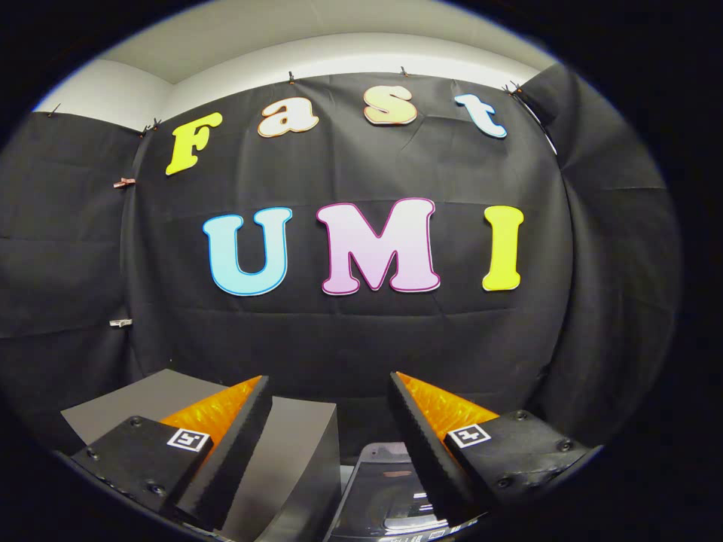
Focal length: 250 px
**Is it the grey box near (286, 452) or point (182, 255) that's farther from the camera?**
point (182, 255)

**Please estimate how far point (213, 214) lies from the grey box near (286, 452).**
33.4 inches

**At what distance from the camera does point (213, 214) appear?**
29.4 inches

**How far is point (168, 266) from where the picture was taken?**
29.6 inches

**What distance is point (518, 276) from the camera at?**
29.9 inches

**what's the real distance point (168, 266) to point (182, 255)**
3.8 inches

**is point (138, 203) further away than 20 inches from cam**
yes

